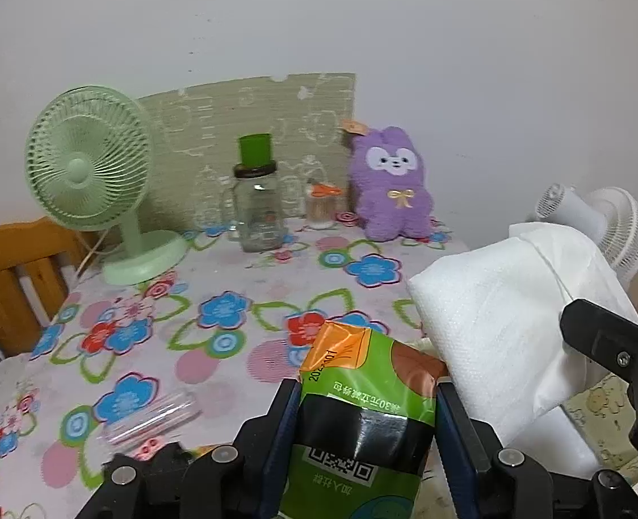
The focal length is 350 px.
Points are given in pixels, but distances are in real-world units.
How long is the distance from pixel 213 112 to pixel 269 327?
0.421 meters

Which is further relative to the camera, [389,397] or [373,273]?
[373,273]

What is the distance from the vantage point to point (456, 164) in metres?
0.692

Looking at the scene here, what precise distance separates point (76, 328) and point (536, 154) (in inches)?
38.50

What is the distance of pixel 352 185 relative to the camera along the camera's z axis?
2.056ft

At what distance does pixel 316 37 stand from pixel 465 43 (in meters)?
0.295

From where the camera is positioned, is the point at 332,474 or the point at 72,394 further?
the point at 72,394

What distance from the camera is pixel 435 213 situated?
0.743 m

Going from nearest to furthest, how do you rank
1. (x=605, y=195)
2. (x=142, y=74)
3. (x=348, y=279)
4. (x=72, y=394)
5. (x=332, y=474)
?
(x=332, y=474) → (x=72, y=394) → (x=348, y=279) → (x=142, y=74) → (x=605, y=195)

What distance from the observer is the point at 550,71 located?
1.933 feet

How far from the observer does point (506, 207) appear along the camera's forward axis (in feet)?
2.466

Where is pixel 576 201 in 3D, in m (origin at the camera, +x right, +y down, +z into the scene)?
(0.529, -0.139, 0.579)

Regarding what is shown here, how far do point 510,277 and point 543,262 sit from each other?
0.017m

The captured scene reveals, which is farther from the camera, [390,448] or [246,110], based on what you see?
[246,110]

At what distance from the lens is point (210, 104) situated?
1.909 ft

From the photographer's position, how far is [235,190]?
0.537 metres

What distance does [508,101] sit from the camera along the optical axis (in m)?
0.626

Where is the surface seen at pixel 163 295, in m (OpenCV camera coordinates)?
(-0.231, 0.048, 0.481)

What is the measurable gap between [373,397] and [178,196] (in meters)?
0.649

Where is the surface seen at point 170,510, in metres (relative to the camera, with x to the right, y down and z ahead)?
(-0.038, 0.057, 0.061)

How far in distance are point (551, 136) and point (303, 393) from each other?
86.1 cm

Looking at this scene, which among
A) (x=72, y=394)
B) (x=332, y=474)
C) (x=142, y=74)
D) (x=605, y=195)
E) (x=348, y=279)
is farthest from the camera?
(x=605, y=195)

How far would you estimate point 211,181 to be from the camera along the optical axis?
65.1 centimetres
